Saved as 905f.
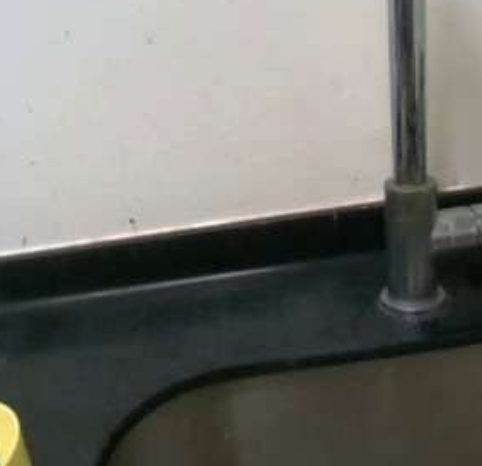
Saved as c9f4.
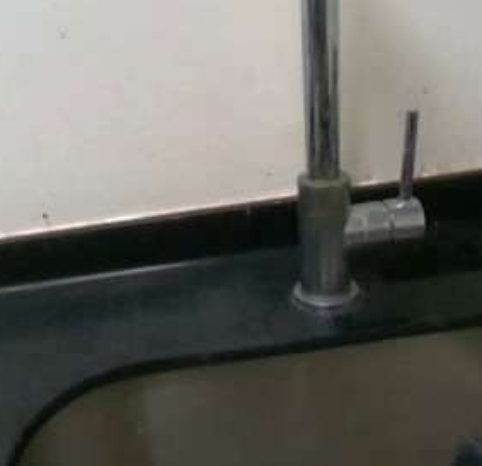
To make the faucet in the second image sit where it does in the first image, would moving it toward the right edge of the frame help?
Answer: Yes.
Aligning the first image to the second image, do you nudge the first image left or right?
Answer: Left.
